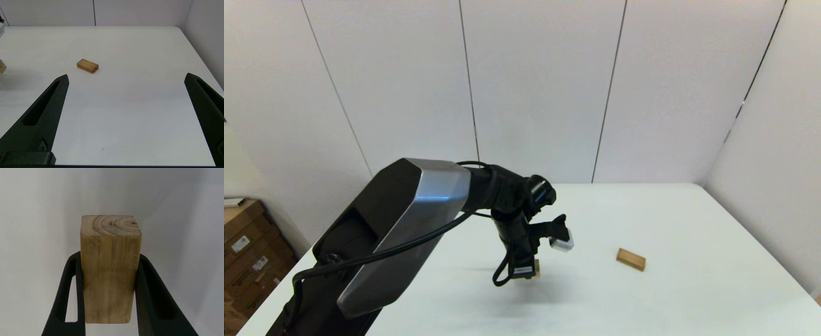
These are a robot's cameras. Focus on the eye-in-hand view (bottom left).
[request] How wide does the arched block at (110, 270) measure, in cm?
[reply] 2.7 cm
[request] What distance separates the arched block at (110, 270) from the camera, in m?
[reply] 0.101 m
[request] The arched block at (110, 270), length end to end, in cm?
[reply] 6.2 cm
